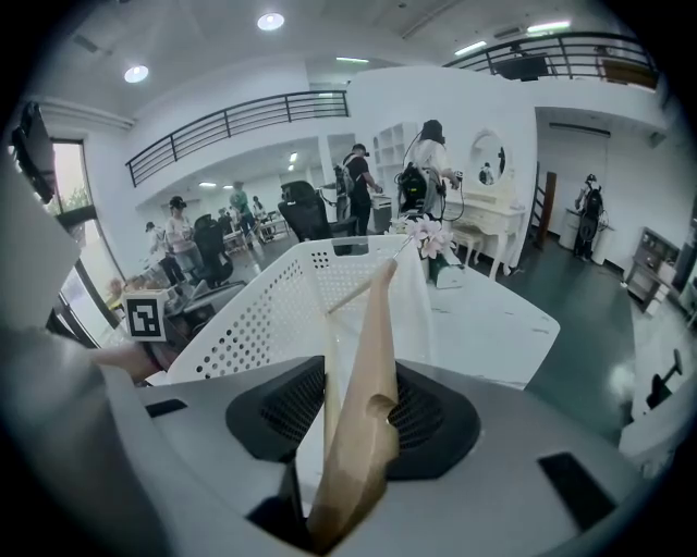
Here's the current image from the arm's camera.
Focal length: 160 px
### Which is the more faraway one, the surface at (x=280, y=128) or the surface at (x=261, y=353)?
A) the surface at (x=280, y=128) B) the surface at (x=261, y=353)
A

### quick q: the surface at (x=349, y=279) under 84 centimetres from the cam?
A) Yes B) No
A

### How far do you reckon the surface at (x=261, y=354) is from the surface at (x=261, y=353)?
0.2 centimetres

